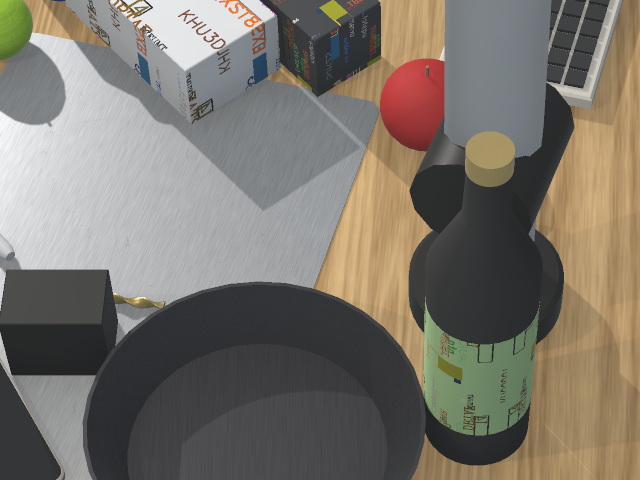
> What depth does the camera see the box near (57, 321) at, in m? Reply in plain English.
Approximately 1.46 meters.
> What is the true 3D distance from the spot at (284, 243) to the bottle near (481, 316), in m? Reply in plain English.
Somewhere around 0.30 meters.
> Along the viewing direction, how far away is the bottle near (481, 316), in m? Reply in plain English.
1.31 meters.
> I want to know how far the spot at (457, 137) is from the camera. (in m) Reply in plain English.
Roughly 1.36 meters.
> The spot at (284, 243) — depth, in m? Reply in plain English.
Close to 1.58 meters.
